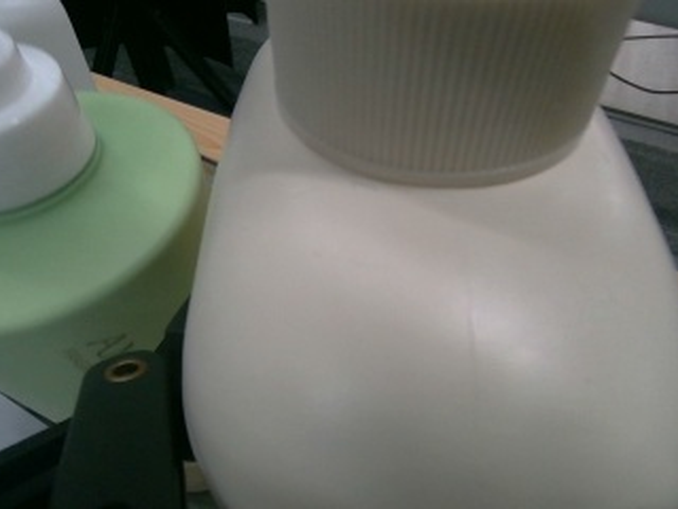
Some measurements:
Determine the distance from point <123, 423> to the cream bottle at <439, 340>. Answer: About 47 mm.
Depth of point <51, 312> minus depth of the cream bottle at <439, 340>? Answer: About 35 mm.
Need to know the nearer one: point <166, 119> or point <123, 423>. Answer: Point <123, 423>.
